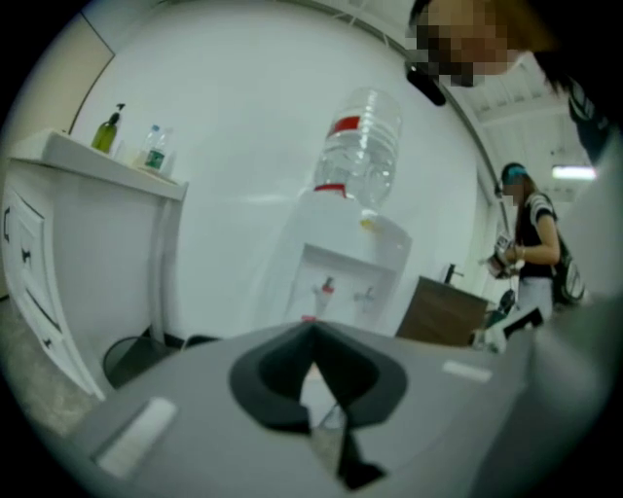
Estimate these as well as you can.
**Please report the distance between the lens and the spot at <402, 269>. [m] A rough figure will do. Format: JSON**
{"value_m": 0.34}

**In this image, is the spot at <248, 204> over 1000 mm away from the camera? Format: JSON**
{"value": false}

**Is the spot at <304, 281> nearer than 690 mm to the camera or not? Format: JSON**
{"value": true}

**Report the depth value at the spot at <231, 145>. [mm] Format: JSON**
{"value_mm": 450}

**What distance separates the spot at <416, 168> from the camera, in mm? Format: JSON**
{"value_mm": 759}

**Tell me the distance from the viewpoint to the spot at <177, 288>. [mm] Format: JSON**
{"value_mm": 455}

